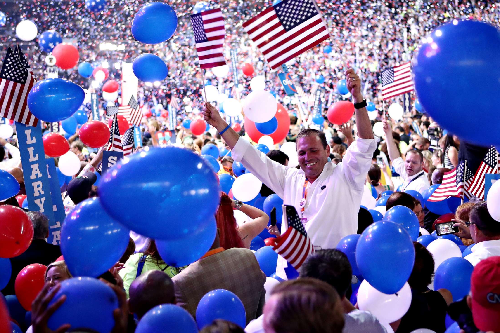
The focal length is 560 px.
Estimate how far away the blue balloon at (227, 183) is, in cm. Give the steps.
Edge pixels: (226, 173), (226, 193)
Real size ≈ 21.0 cm
Size in the image = 193 - 173 = 20 px
Depth = focal length × real size / size in the image = 560 × 21.0 / 20 = 588.0 cm
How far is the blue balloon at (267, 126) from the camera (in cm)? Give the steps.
Edge pixels: (256, 128), (277, 122)
Real size ≈ 25.4 cm
Size in the image = √((277 - 256)² + (128 - 122)²) = 22 px
Depth = focal length × real size / size in the image = 560 × 25.4 / 22 = 646.5 cm
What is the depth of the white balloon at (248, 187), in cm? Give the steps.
Edge pixels: (231, 186), (261, 186)
Real size ≈ 26.9 cm
Size in the image = 261 - 231 = 30 px
Depth = focal length × real size / size in the image = 560 × 26.9 / 30 = 502.1 cm
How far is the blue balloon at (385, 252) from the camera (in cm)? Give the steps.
Edge pixels: (386, 220), (386, 294)
Real size ≈ 34.4 cm
Size in the image = 294 - 220 = 74 px
Depth = focal length × real size / size in the image = 560 × 34.4 / 74 = 260.3 cm
